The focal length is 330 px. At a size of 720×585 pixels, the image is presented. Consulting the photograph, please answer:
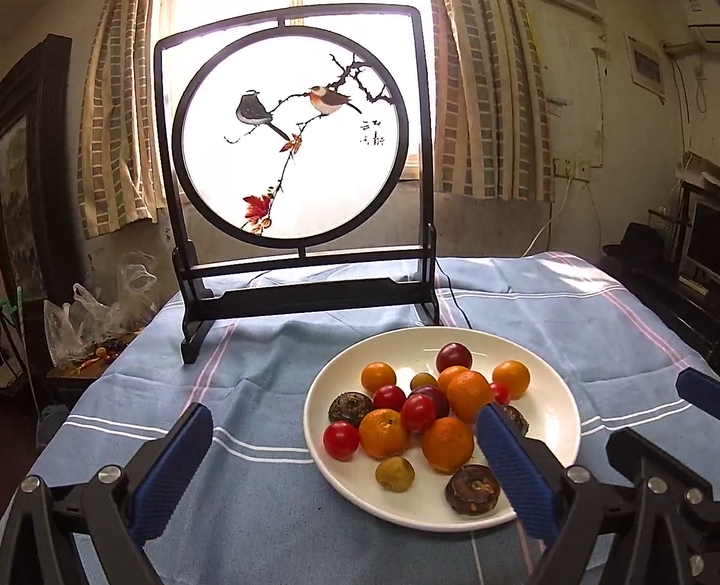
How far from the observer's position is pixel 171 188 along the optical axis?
1.195ft

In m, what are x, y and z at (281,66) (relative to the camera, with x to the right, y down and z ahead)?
(-0.092, -0.282, 0.324)

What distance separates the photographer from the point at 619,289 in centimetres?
49.4

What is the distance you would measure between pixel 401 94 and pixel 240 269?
1.037ft

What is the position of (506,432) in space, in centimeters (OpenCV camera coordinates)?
(4.6, 4.3, 8.7)

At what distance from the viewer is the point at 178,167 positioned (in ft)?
1.125

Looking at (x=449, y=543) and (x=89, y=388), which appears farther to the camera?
(x=89, y=388)

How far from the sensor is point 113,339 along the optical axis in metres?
0.910

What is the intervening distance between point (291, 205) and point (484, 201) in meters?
0.893

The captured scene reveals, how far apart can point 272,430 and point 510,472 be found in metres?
0.255

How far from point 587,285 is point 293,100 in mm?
612

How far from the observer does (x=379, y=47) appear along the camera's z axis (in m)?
0.906

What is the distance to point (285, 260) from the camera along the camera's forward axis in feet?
1.394

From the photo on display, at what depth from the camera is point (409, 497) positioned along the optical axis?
0.679 ft

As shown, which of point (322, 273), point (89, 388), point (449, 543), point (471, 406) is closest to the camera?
point (449, 543)

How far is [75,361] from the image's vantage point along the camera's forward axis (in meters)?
0.792

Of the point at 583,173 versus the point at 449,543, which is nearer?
the point at 449,543

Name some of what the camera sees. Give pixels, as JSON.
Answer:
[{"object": "dark fruit", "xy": [515, 418]}]
